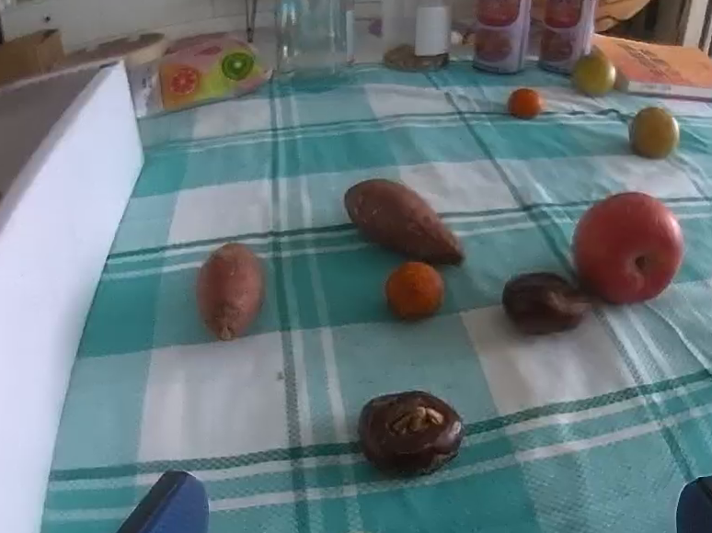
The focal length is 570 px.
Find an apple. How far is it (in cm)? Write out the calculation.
Position in the image: (627, 236)
Edge pixels: (627, 192), (627, 302)
Apparent size = 302 − 192 = 110 px
True size ≈ 6.4 cm
Depth = focal length × true size / apparent size = 570 × 6.4 / 110 = 33.2 cm
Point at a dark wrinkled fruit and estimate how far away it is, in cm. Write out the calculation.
Position in the image: (407, 431)
Edge pixels: (359, 433), (462, 433)
Apparent size = 462 − 359 = 103 px
True size ≈ 4.5 cm
Depth = focal length × true size / apparent size = 570 × 4.5 / 103 = 24.9 cm
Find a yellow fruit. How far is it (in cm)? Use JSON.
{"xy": [653, 129], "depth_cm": 47.5}
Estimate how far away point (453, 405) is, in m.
0.277
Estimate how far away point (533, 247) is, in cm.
37.3
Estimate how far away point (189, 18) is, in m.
2.329
